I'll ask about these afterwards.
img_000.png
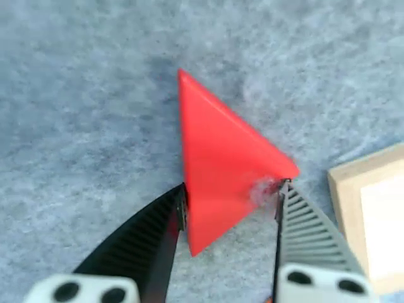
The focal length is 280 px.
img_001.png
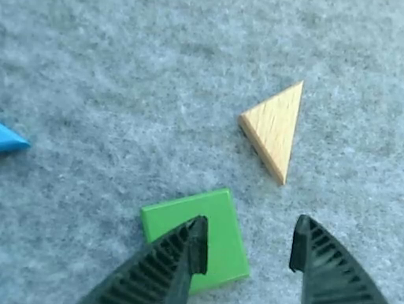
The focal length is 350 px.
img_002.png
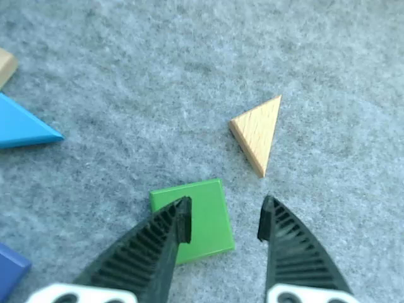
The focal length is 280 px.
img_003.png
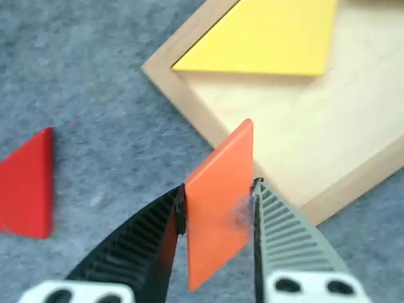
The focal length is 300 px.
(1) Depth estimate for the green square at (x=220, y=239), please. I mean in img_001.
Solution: approximately 0.14 m
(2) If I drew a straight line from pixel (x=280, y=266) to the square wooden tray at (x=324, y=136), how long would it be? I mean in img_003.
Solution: approximately 0.09 m
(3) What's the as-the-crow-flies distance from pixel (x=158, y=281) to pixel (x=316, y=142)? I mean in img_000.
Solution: approximately 0.07 m
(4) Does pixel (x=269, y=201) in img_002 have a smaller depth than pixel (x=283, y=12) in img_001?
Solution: yep
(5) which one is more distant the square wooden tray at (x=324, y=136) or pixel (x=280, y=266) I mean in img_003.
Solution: the square wooden tray at (x=324, y=136)
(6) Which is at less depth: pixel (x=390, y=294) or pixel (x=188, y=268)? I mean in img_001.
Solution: pixel (x=188, y=268)
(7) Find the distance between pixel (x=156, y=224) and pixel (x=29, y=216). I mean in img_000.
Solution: approximately 0.05 m
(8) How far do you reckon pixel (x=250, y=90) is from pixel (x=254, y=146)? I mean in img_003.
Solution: approximately 0.03 m
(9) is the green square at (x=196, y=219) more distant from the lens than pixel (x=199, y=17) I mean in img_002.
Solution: nope
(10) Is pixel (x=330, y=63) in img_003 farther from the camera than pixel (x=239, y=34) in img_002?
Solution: nope
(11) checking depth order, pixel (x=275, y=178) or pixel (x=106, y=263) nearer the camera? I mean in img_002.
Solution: pixel (x=106, y=263)
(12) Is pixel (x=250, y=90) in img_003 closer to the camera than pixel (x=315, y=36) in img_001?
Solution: yep
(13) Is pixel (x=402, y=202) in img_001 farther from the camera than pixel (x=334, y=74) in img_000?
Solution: yep
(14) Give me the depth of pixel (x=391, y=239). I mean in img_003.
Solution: approximately 0.17 m
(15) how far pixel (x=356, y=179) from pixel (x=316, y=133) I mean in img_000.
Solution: approximately 0.03 m
